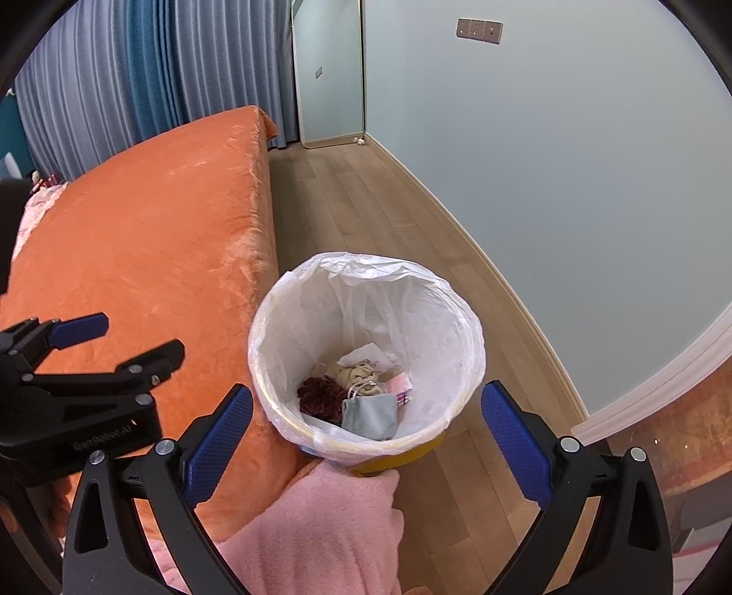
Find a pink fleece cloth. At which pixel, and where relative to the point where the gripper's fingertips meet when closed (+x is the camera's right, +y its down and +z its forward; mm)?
(315, 531), offset (-47, 158, 59)

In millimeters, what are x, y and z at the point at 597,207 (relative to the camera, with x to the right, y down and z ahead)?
(602, -263, 526)

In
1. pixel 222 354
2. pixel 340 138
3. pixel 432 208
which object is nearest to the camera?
pixel 222 354

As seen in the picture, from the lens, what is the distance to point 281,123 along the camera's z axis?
1662 mm

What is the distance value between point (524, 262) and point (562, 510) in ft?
3.229

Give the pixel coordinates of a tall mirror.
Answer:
(329, 73)

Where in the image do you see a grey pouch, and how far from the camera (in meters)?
(369, 415), 0.420 meters

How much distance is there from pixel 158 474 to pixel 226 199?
61.4 centimetres

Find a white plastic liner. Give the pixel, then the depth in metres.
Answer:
(439, 321), 0.370 metres

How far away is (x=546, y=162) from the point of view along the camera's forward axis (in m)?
0.637

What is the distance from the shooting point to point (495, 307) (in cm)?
99.7

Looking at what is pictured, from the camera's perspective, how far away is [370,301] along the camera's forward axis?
16.13 inches

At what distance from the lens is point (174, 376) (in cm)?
28.8

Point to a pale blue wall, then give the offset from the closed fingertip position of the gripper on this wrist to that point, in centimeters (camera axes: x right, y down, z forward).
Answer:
(572, 160), offset (55.9, -44.0, 42.0)

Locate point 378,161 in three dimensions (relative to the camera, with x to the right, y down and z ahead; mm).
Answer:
(71, -962, 1695)

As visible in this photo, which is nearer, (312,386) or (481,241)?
(312,386)

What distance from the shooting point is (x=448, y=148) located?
1077 millimetres

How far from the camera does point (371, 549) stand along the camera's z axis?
18.5 cm

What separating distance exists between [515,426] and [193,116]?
2.277 metres

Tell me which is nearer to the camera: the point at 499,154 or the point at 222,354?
the point at 222,354

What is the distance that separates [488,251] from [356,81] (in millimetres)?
1653

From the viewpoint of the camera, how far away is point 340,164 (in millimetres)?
1675

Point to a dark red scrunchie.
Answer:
[320,398]
